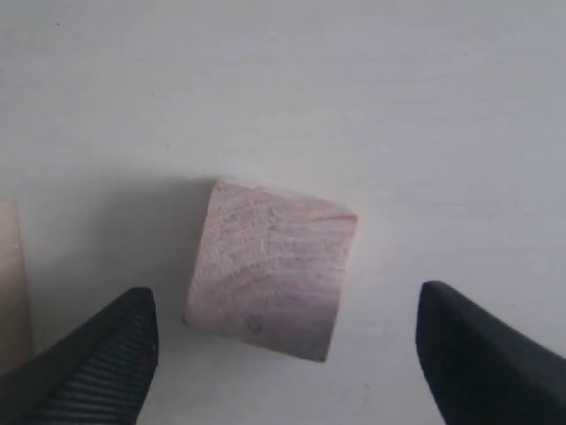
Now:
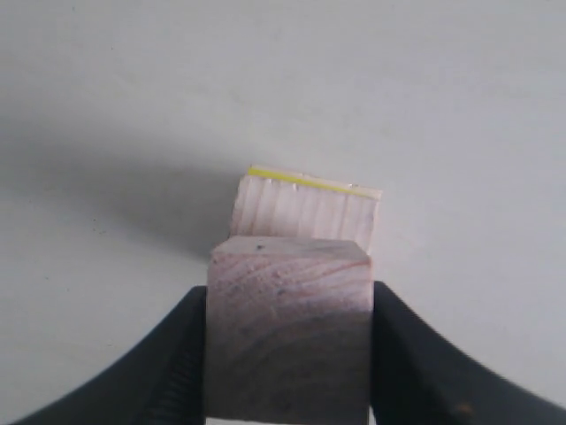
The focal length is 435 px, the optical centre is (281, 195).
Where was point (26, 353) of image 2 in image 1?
out of view
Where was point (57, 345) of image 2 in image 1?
out of view
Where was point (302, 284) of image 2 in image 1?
moved
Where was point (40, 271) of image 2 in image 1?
out of view
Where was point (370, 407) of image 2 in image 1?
on the gripper
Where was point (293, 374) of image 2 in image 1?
on the gripper
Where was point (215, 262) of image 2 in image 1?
moved
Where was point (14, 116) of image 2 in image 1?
out of view
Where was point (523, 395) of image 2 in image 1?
on the gripper
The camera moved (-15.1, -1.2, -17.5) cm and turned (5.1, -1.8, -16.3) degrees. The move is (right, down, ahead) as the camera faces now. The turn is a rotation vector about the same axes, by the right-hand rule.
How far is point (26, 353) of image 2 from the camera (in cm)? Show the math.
Same point in image 1: out of view, so can't triangulate
Estimated depth ≈ 34.7 cm
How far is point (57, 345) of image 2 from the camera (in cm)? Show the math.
Same point in image 1: out of view, so can't triangulate
Estimated depth ≈ 34.5 cm
